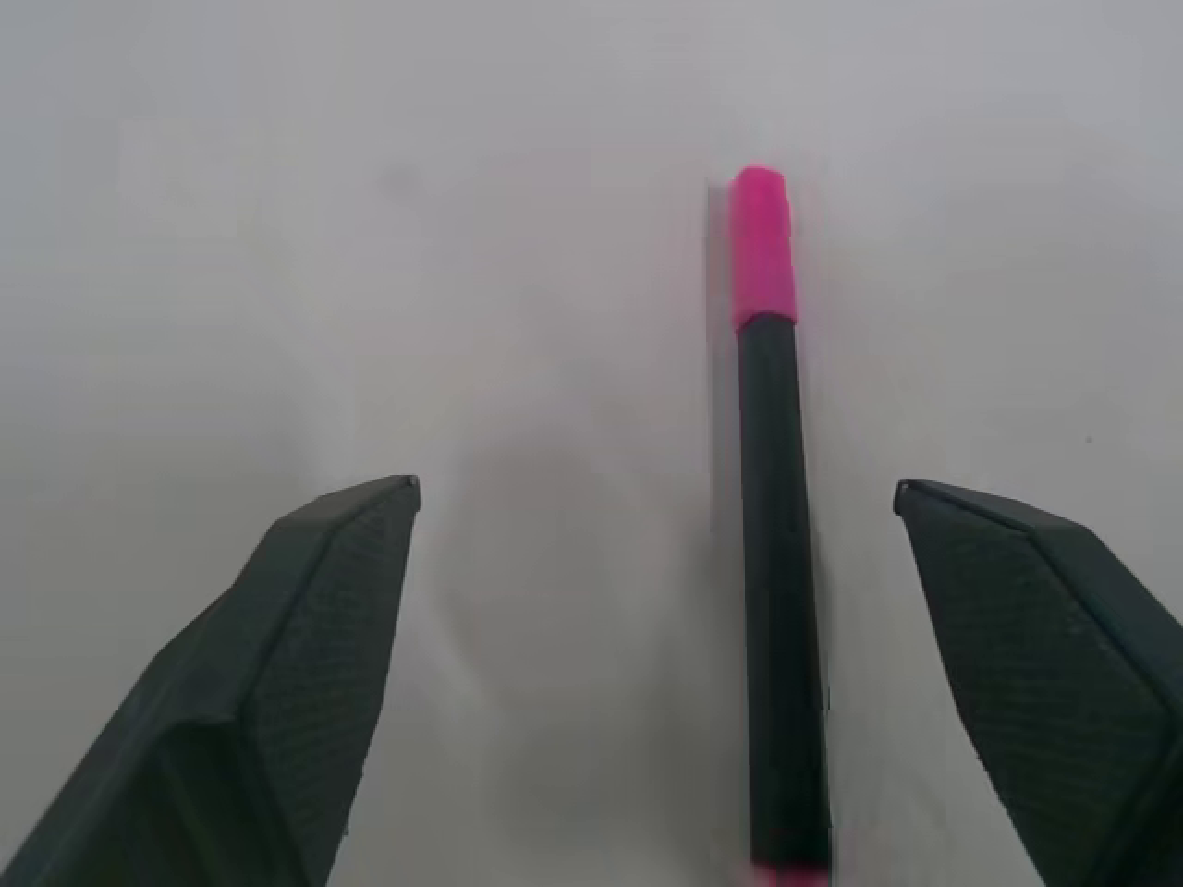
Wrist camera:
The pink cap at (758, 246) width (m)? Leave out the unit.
0.011
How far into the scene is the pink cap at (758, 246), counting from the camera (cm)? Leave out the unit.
13.4
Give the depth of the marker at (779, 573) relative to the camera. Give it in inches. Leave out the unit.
4.4
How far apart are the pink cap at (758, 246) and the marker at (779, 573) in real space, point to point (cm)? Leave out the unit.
6.0
